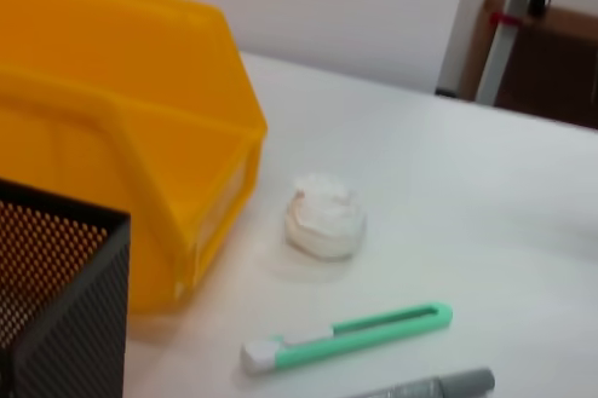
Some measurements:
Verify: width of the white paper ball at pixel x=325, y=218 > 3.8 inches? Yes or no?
No.
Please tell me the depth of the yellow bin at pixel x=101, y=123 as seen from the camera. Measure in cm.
Approximately 29.6 centimetres.
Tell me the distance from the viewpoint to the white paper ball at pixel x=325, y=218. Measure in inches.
Approximately 17.4 inches.
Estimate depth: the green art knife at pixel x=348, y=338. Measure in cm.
Approximately 37.6 centimetres.
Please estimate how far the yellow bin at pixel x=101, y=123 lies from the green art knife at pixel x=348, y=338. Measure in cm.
Approximately 15.9 centimetres.
